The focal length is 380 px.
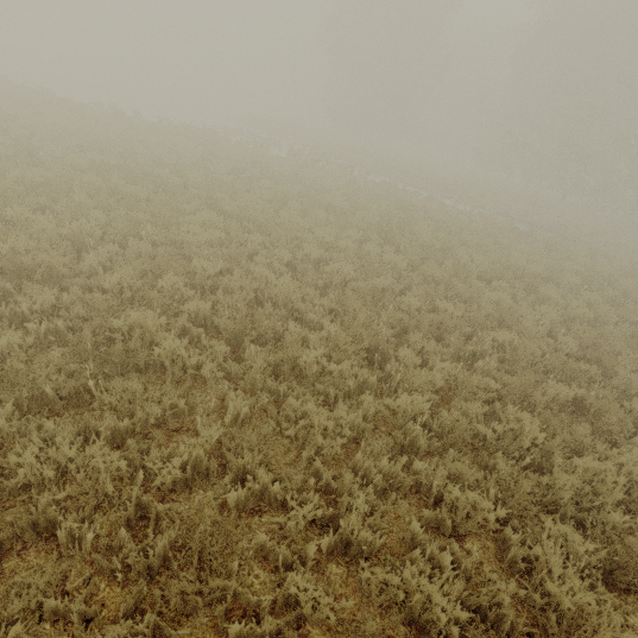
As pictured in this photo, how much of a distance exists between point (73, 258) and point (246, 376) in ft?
13.5

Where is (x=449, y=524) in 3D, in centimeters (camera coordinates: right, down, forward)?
(131, 206, 374)

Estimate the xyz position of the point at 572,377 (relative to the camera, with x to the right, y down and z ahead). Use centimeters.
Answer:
(446, 102, 655)

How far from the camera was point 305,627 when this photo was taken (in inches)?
116

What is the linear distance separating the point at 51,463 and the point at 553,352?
8622 millimetres

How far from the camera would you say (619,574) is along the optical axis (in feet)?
11.8

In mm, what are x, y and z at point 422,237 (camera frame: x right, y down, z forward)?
(3483, -2752, 12678)

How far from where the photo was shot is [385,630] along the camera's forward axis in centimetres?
291

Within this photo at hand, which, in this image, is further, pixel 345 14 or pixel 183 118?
pixel 345 14

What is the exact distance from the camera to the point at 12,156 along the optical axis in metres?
11.0

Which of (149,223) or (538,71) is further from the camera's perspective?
(538,71)

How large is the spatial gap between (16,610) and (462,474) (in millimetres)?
4004

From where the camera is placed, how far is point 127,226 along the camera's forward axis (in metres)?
8.15

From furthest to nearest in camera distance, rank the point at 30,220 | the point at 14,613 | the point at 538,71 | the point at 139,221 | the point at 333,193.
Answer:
1. the point at 538,71
2. the point at 333,193
3. the point at 139,221
4. the point at 30,220
5. the point at 14,613

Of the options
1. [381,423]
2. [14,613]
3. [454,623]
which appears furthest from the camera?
[381,423]

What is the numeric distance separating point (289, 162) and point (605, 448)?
18227mm

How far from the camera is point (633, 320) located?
9.82 meters

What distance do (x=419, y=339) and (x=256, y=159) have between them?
1448 centimetres

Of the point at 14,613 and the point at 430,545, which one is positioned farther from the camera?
the point at 430,545

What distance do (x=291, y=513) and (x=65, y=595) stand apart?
1644 millimetres

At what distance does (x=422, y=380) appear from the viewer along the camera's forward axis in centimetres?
540

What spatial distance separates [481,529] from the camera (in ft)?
13.1
